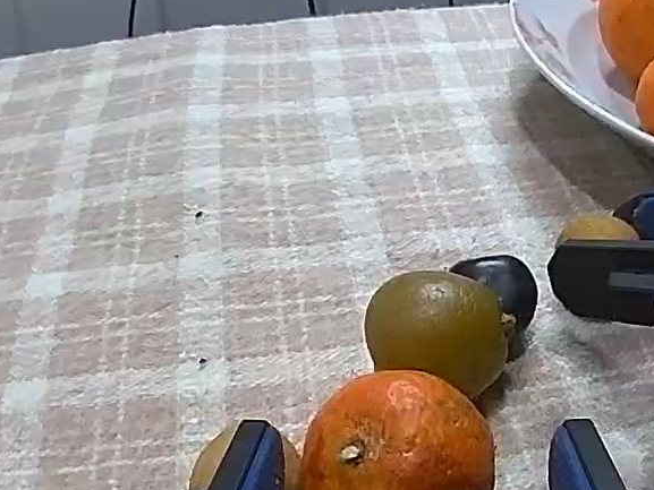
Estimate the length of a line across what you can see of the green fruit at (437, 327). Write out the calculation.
True size ≈ 3.3 cm
Edges: (367, 306), (507, 349)
Size in pixels = √((507 − 367)² + (349 − 306)²) = 146 px
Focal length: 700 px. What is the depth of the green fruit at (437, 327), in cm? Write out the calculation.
Distance = focal length × true size / size in pixels = 700 × 3.3 / 146 = 15.8 cm
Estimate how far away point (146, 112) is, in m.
0.25
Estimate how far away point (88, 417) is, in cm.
15.7
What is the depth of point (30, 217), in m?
0.20
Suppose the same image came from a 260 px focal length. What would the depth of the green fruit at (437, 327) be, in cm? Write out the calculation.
Distance = focal length × true size / size in pixels = 260 × 3.3 / 146 = 5.9 cm
